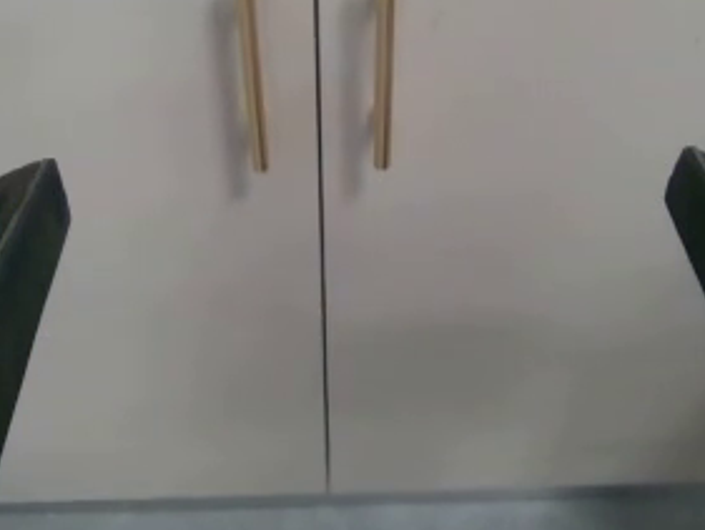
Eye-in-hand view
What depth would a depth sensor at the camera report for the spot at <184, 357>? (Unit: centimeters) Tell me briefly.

I'd say 66.9 cm.

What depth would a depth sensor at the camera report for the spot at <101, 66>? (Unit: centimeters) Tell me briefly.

I'd say 47.5 cm.

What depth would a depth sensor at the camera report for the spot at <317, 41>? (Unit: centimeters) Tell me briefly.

I'd say 47.8 cm.

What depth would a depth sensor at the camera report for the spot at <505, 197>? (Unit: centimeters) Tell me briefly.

I'd say 57.4 cm.

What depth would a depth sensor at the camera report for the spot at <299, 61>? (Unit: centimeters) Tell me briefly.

I'd say 48.4 cm.

